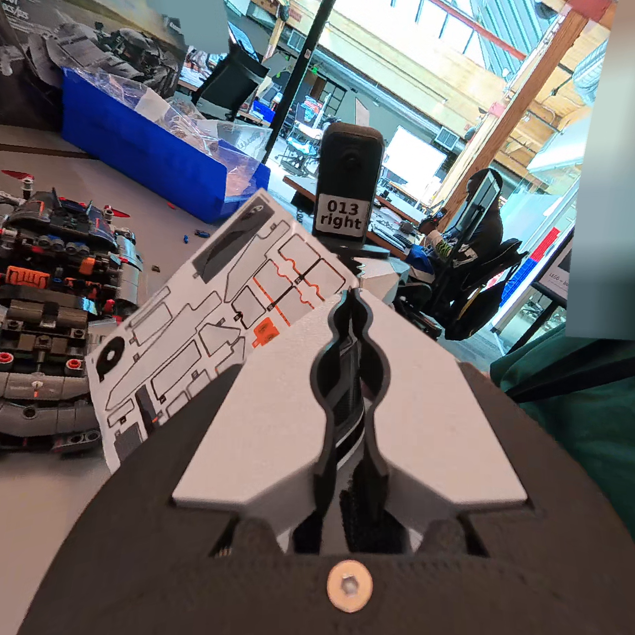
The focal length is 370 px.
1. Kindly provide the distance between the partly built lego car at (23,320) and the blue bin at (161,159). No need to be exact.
45 cm.
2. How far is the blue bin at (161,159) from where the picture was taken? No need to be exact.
62 cm.
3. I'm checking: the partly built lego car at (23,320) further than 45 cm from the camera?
No.
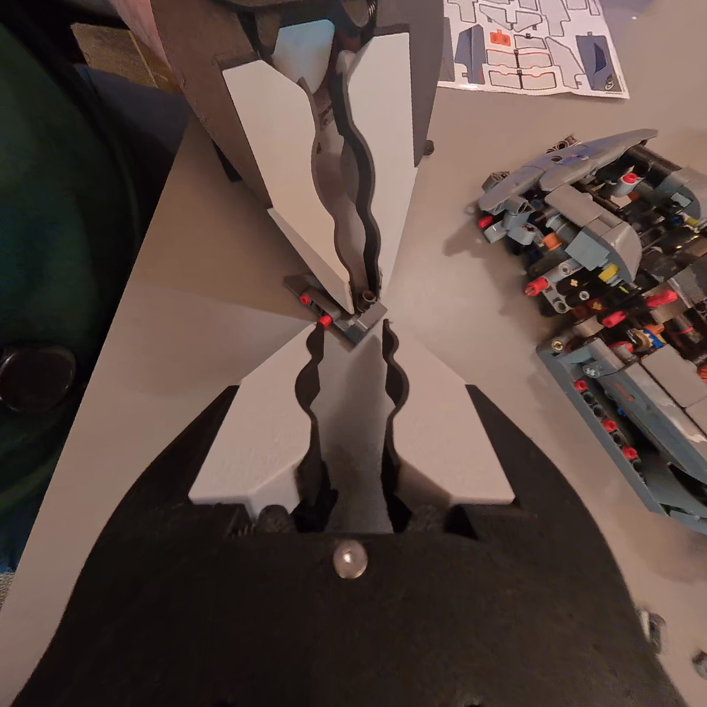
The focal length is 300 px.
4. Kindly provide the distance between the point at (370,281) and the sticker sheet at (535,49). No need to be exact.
23 cm.
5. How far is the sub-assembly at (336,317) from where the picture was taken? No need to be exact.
15 cm.
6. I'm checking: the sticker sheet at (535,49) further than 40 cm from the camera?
No.
